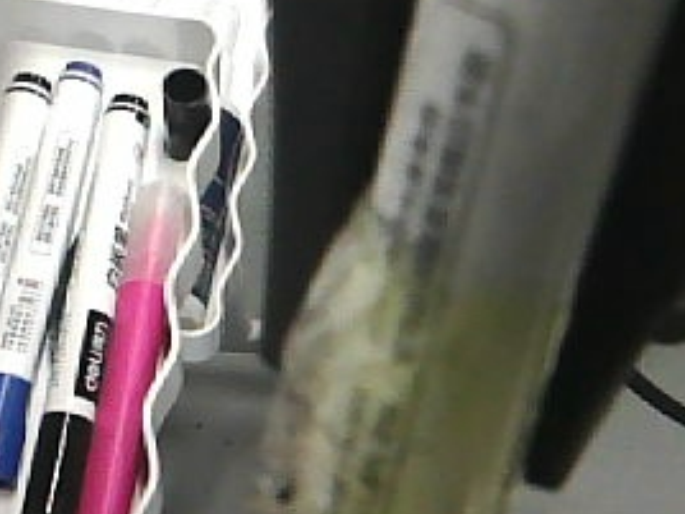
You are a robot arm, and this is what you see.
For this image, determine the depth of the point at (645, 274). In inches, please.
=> 3 in
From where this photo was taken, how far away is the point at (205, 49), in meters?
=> 0.43 m
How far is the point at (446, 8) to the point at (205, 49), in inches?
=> 14 in
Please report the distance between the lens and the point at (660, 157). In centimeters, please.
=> 8 cm
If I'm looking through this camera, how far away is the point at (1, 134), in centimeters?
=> 41 cm
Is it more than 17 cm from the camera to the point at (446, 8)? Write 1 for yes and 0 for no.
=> 0
